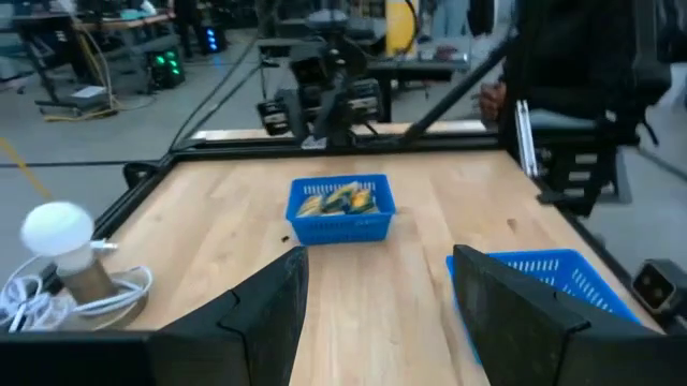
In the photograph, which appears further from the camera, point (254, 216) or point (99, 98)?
point (99, 98)

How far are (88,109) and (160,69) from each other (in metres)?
0.953

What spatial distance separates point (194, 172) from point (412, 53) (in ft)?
3.112

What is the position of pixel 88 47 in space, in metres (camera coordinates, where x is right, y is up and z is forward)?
(-2.897, 1.675, 3.857)

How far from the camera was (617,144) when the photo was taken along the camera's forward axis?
74.0 centimetres

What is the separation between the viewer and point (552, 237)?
501 mm

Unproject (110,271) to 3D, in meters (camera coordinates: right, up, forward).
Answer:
(-0.335, -0.106, 0.487)

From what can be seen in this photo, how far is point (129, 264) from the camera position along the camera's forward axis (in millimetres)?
498

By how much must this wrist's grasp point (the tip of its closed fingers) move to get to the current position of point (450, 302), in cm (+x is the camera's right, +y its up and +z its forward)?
(11.3, -10.7, 30.2)

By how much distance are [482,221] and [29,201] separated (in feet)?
9.308

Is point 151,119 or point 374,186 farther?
point 151,119

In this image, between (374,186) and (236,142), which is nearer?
(374,186)

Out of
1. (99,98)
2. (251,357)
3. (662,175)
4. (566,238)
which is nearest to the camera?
(251,357)

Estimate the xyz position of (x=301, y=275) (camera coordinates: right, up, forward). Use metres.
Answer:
(-0.012, -0.021, 0.091)

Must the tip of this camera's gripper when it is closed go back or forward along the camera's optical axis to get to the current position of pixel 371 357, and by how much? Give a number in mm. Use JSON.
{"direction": "forward", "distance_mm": 248}

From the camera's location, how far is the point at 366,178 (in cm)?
56.7

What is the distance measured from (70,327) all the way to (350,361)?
1.003 ft

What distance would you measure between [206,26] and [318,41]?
16.675 feet

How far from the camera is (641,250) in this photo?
1.665 metres

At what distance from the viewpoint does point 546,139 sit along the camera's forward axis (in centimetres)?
73.3

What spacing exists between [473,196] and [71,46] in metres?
4.943

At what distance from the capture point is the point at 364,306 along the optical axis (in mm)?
415

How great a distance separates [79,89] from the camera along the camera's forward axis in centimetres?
405.9

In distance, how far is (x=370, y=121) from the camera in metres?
0.499

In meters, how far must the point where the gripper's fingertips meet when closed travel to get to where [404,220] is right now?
0.454

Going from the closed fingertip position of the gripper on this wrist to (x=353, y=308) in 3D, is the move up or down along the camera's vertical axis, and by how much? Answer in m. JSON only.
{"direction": "down", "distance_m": 0.114}

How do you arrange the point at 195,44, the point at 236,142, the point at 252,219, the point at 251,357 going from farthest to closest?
the point at 195,44, the point at 236,142, the point at 252,219, the point at 251,357
